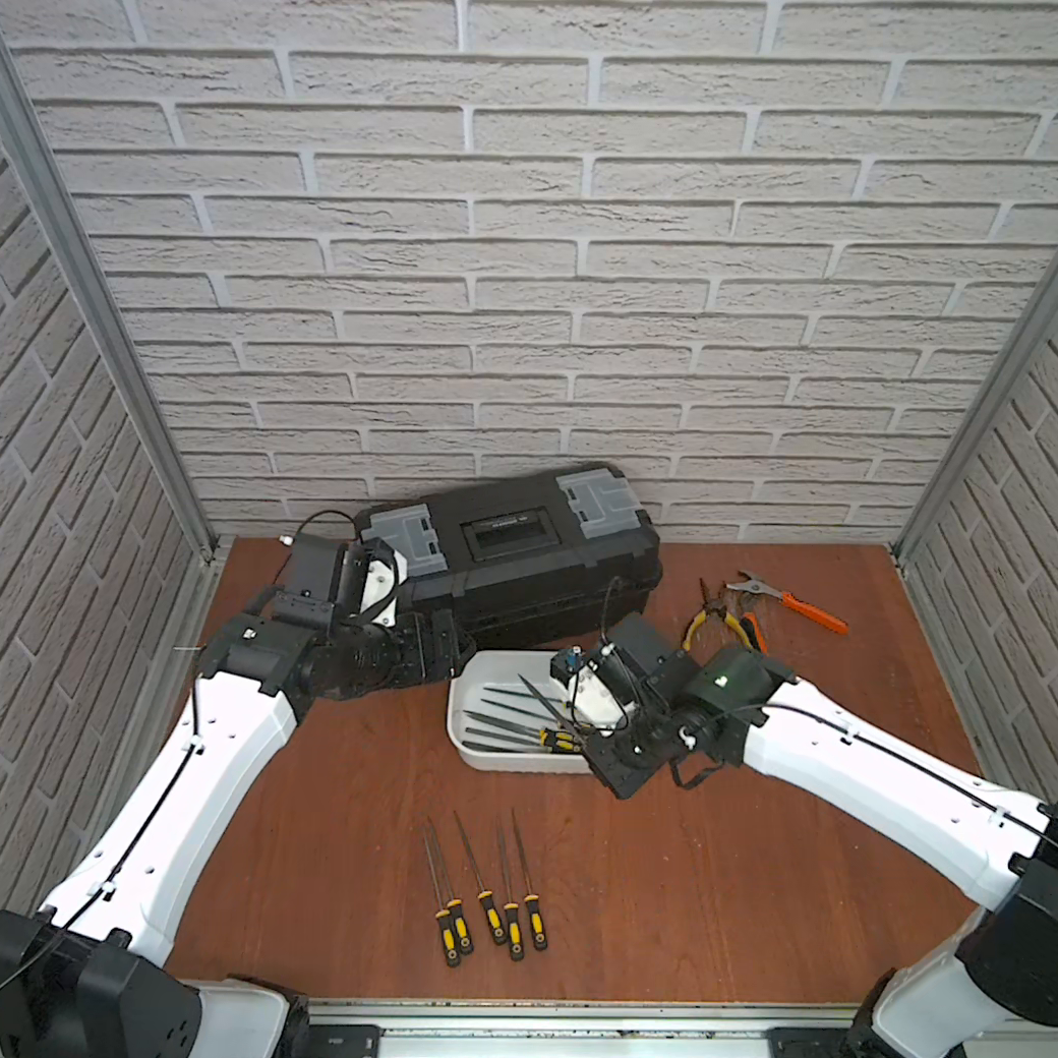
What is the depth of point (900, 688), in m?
1.066
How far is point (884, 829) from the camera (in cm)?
49.5
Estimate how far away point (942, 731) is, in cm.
102.1
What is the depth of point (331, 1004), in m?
0.822
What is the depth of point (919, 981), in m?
0.590
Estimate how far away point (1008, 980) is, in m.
0.461
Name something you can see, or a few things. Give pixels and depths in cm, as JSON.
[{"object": "orange handled pliers", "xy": [748, 587], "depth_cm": 116.1}]
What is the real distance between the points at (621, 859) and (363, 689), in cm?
42.3
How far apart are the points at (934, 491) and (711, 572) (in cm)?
36.2
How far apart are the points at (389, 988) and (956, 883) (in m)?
0.588
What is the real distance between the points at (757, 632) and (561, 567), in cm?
33.8
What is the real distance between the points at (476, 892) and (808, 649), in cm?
60.3
